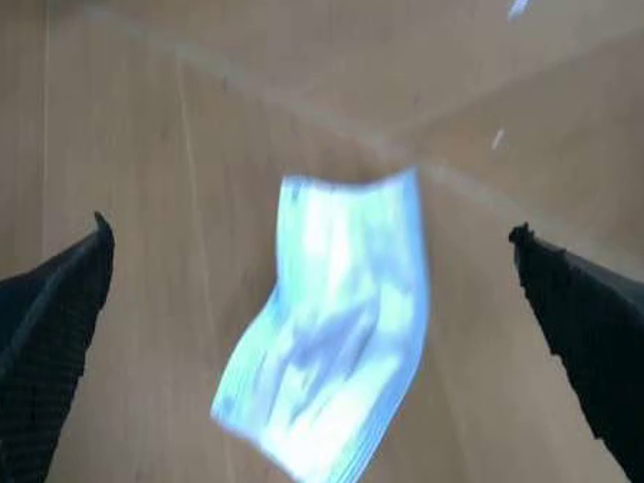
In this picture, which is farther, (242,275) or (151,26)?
(151,26)

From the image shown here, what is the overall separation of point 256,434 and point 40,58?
369mm

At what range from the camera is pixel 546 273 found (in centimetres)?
11.2

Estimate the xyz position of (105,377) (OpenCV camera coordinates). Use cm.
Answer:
(-16.1, 7.6, 33.1)

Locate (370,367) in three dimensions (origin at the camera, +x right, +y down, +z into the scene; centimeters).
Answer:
(2.8, 5.6, 28.6)

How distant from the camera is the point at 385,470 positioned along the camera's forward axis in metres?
0.281

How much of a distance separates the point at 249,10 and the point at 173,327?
0.214 m

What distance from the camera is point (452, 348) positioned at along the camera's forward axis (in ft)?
0.962

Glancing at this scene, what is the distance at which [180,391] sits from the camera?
0.317 m

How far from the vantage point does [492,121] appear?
1.078 feet

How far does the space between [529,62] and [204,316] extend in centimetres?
26.1

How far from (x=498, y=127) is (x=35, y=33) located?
1.477 ft

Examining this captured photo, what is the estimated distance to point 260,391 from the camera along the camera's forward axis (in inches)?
11.50

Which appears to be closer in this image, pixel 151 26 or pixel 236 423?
pixel 236 423

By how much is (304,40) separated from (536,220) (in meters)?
0.199

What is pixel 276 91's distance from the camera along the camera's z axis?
1.217 ft

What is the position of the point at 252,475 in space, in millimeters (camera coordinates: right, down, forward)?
(-45, 111, 293)

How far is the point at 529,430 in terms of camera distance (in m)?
0.274

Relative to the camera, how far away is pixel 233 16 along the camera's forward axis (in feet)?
1.322
